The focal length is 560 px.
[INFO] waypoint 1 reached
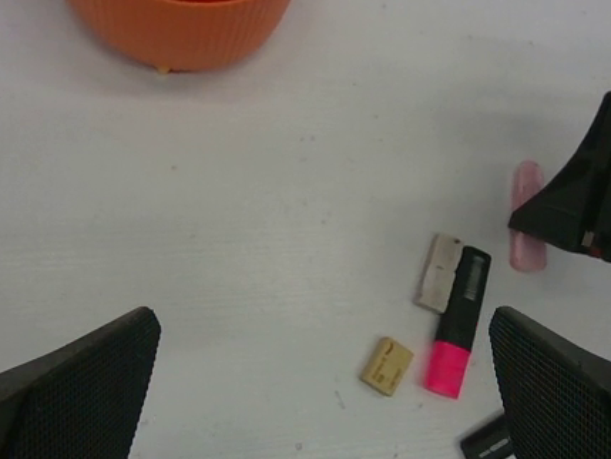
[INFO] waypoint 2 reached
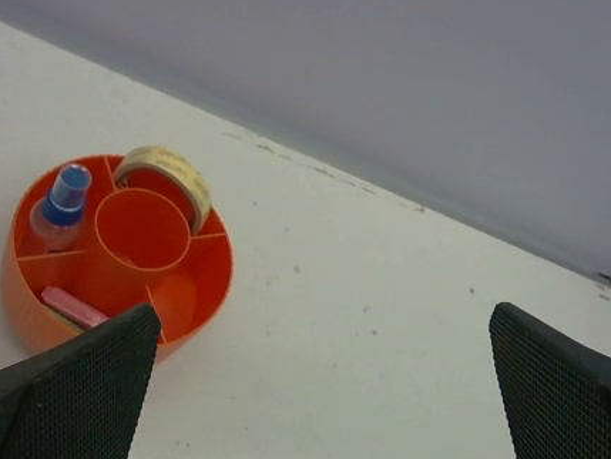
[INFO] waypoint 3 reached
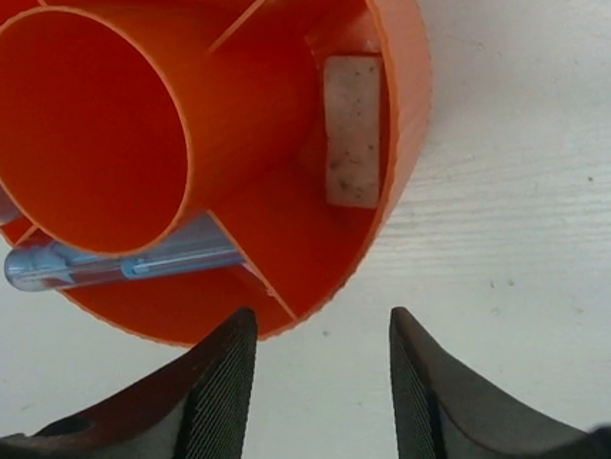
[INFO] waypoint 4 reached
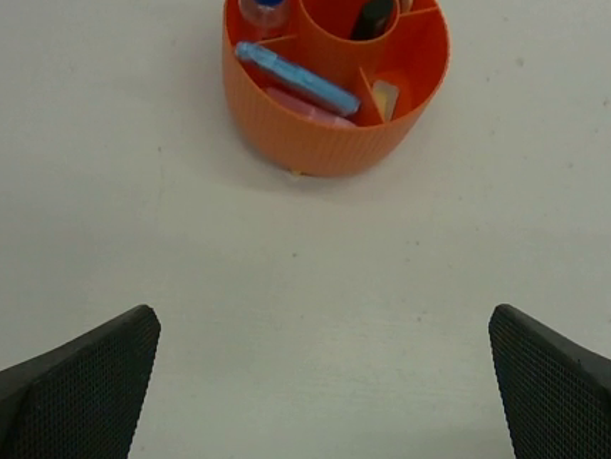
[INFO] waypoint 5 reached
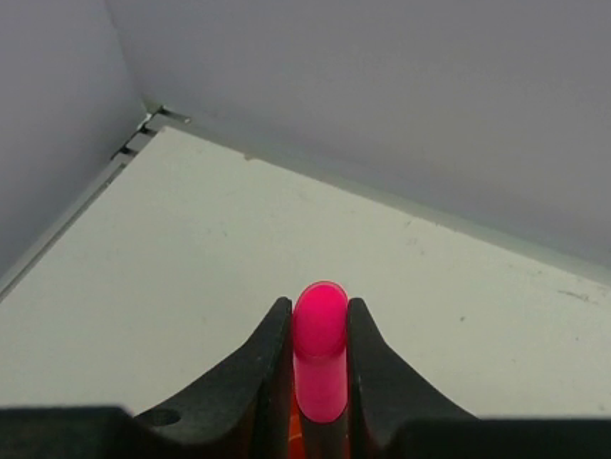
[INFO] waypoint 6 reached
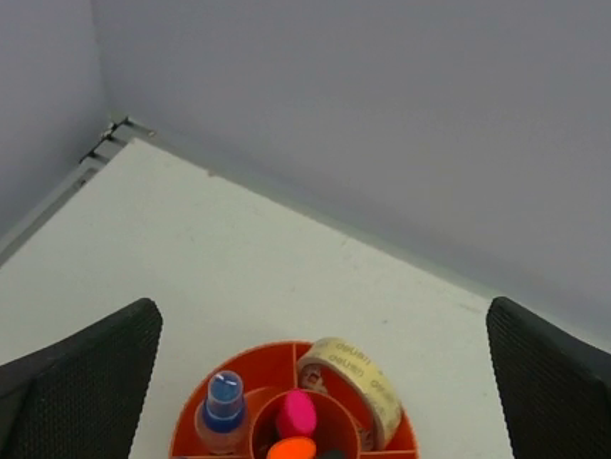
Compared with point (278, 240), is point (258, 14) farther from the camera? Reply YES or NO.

NO.

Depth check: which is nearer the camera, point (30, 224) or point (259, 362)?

point (259, 362)

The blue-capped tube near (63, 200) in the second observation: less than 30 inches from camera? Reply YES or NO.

YES.

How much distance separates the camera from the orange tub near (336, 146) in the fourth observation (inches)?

14.0

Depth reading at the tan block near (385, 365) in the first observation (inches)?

13.9

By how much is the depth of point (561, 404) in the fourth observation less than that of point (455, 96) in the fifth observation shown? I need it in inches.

10.9

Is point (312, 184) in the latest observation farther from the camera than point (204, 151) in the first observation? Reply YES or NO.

YES.

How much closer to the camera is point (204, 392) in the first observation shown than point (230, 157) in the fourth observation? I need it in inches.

3.4

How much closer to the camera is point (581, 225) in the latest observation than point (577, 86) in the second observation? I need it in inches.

5.8

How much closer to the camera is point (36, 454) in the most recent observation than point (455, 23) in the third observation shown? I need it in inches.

4.5

